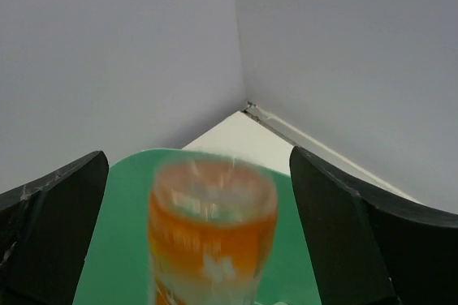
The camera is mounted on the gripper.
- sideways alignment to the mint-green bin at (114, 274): 8.1 centimetres to the left
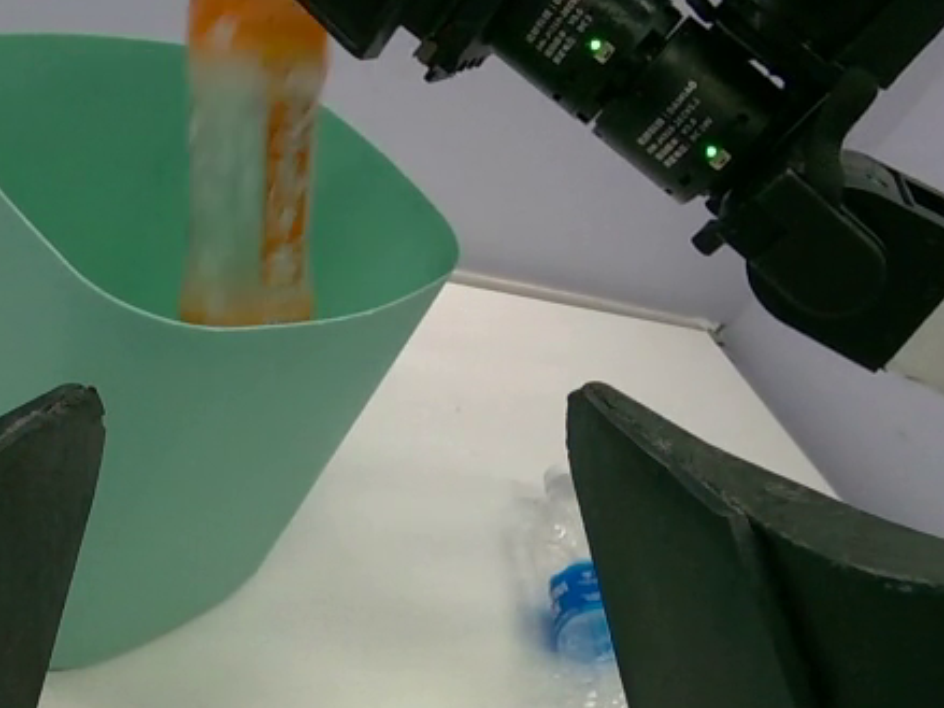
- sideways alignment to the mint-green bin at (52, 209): 16.0 centimetres to the left
